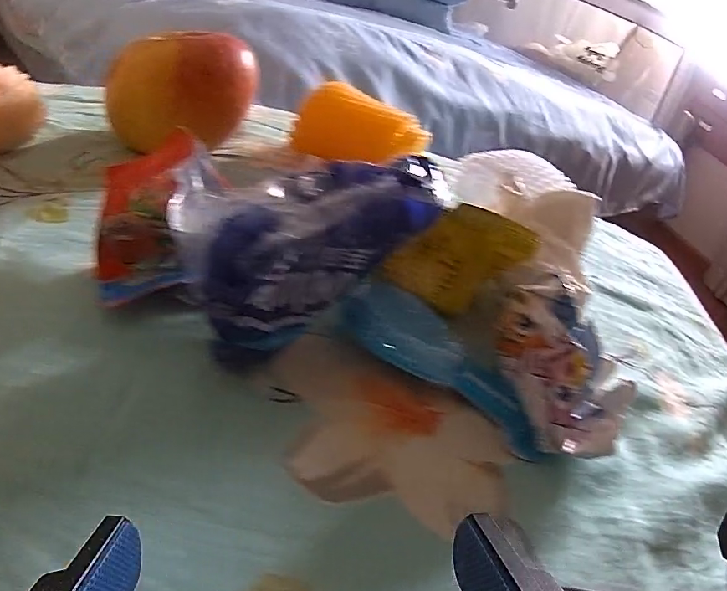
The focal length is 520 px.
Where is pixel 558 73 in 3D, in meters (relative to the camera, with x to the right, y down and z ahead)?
(0.780, -0.895, 1.814)

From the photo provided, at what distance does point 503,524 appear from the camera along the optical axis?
0.151m

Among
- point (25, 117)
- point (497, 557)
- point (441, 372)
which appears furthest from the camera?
point (25, 117)

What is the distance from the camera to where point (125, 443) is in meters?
0.135

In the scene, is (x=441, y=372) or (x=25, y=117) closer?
(x=441, y=372)

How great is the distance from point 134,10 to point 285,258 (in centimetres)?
59.6

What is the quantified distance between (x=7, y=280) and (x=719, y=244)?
110.19 inches

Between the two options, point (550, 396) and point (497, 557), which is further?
point (550, 396)

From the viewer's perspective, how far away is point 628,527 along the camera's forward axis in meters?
0.167

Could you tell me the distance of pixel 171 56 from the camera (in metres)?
0.253

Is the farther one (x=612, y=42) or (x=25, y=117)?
(x=612, y=42)

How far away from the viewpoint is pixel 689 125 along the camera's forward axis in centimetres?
197.8

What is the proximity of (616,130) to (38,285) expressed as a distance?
122.8 centimetres

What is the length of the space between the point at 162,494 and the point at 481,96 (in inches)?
25.70

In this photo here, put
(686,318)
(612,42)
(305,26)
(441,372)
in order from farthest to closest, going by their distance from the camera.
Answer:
(612,42)
(305,26)
(686,318)
(441,372)

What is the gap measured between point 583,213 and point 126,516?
0.236 m

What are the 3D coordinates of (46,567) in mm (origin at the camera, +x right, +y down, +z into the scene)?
(-78, 65, 97)

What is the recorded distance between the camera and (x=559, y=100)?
2.792 ft

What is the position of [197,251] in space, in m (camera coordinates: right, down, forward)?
(-0.049, -0.014, 0.148)

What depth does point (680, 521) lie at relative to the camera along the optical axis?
177 millimetres

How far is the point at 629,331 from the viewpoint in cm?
29.5

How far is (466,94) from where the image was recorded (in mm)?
626

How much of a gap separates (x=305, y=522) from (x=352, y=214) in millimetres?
95
